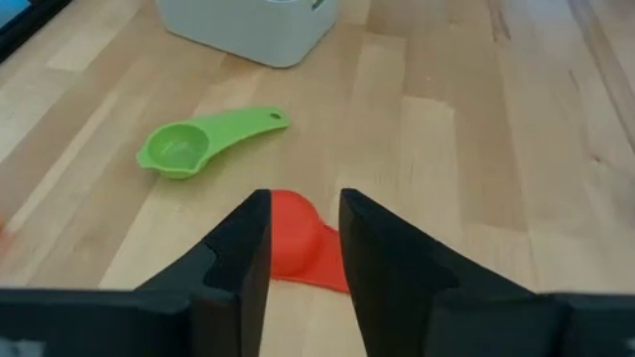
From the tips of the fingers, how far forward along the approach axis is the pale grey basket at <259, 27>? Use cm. 31.2
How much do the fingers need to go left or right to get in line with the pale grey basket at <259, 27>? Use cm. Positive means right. -1.7
